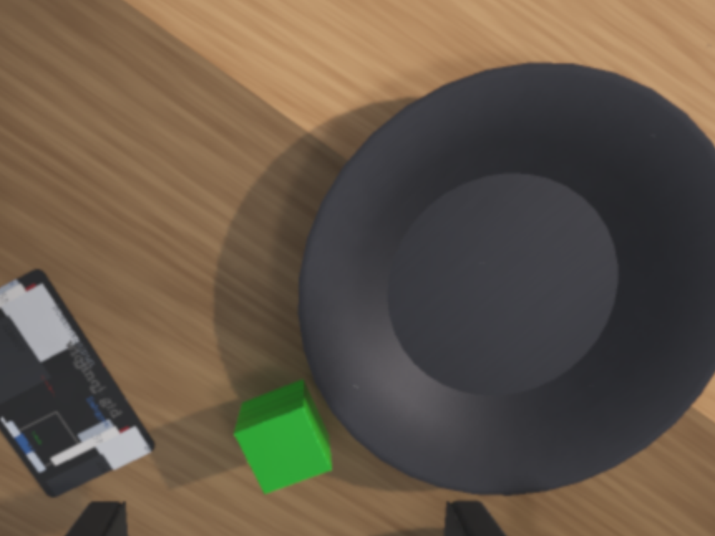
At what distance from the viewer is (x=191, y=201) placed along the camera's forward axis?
196 mm

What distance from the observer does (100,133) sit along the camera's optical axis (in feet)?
0.62

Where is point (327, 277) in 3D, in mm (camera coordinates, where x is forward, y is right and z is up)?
(188, -11, -4)

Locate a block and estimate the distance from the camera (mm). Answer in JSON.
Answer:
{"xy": [284, 437], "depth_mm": 187}

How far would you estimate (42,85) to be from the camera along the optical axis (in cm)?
18.4

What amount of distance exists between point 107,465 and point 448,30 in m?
0.21

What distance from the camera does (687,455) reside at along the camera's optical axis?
0.765 ft

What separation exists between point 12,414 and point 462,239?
0.623ft

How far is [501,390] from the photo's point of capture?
0.22 metres

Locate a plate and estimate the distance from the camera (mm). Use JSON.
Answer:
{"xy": [523, 279], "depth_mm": 209}

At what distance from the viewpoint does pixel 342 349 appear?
195 mm

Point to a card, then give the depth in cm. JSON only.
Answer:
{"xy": [43, 384], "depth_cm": 20.2}

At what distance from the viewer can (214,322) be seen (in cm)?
20.5

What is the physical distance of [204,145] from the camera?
19.3 cm

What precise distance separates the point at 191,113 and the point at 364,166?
65mm

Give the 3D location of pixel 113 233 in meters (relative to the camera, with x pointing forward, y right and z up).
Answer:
(0.195, -0.091, 0.013)
